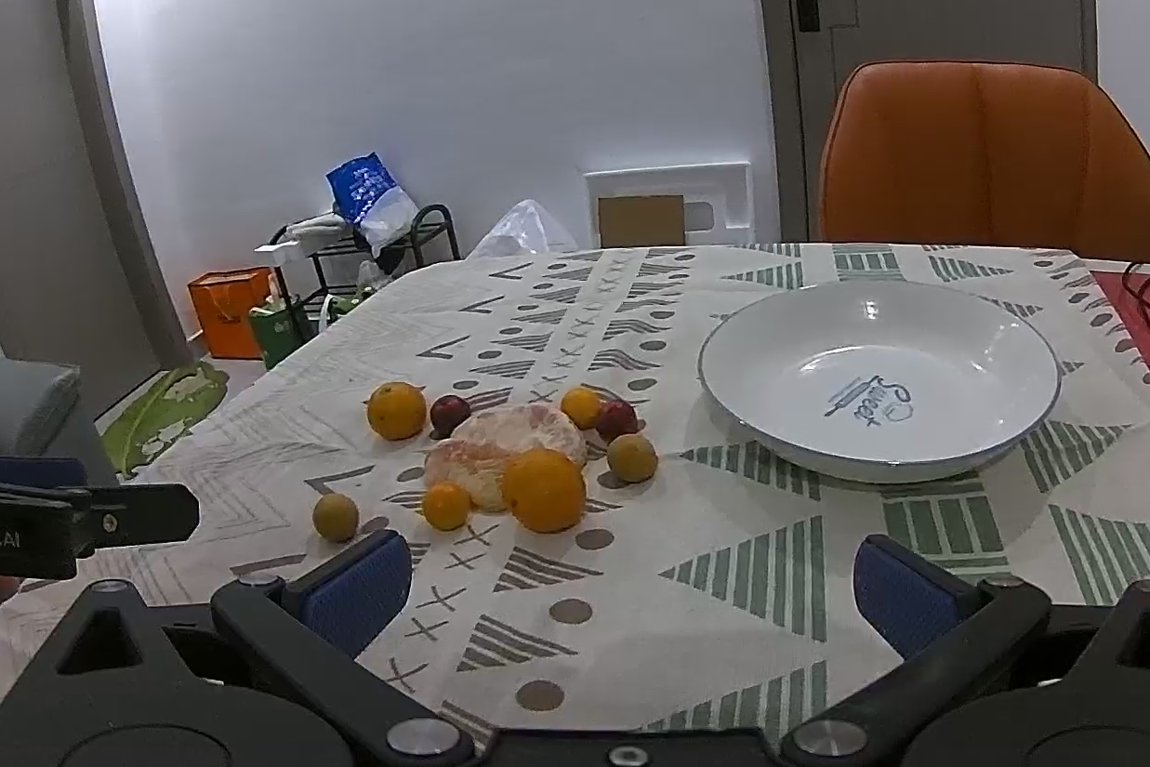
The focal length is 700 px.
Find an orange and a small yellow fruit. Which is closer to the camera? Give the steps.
Orange: pixel (544, 489), depth ≈ 32.6 cm
Small yellow fruit: pixel (394, 409), depth ≈ 42.6 cm
Compare the depths: 32.6 < 42.6
Closer to the camera: orange
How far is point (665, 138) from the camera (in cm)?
181.6
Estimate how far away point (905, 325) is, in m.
0.434
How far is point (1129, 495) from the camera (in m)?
0.281
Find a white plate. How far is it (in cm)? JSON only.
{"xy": [859, 380], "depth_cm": 41.2}
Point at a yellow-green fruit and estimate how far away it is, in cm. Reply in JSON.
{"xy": [337, 514], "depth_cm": 34.6}
